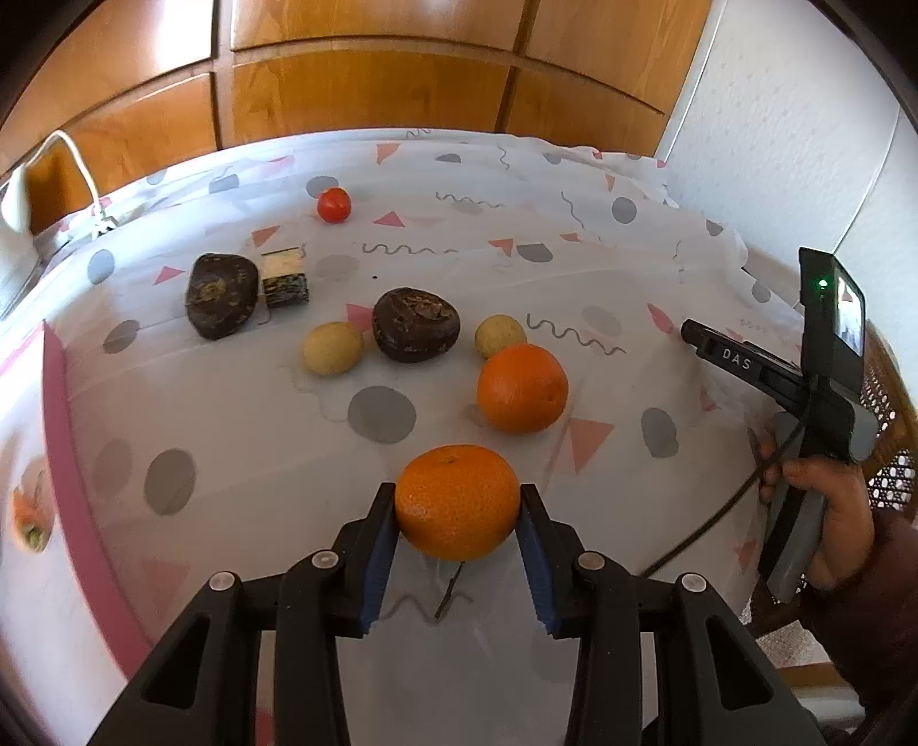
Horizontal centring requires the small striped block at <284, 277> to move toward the right.
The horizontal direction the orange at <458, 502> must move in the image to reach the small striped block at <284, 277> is left.
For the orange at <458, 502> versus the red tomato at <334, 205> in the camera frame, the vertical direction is down.
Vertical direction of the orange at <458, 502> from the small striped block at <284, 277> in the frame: down
